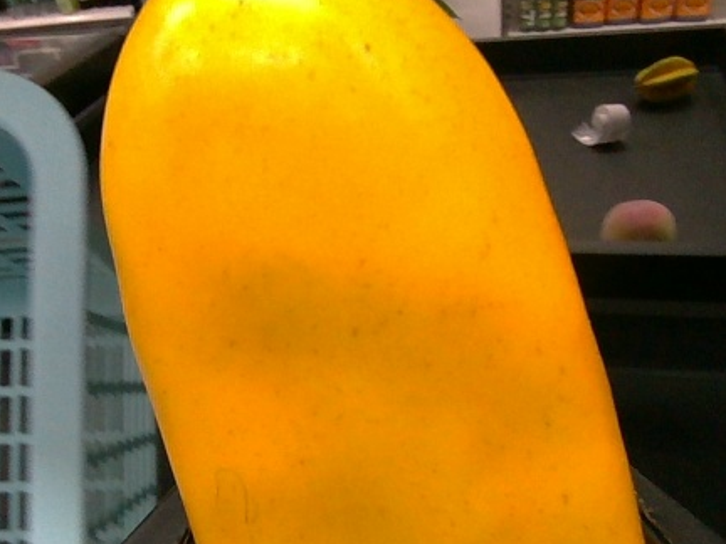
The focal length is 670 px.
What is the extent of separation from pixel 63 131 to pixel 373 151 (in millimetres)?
181

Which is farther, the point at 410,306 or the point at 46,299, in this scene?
the point at 46,299

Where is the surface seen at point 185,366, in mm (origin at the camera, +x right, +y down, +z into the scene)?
(-18, 9, 66)

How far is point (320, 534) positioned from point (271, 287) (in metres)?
0.024

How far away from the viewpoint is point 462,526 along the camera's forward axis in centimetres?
6.2

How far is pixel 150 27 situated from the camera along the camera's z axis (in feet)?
0.218

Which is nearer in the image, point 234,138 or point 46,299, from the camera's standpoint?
point 234,138

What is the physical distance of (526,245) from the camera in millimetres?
66

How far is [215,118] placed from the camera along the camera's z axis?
63 mm

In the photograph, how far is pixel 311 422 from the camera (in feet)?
0.204

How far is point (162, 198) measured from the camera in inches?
2.53

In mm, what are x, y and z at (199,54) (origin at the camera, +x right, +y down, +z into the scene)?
(-15, -20, 63)

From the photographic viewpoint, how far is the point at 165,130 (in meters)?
0.064

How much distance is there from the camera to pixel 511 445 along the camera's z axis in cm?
6.3

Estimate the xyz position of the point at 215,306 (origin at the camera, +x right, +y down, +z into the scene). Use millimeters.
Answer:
(-14, 3, 64)

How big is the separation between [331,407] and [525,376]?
19 mm

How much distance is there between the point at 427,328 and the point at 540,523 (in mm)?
22

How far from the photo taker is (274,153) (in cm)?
6.2
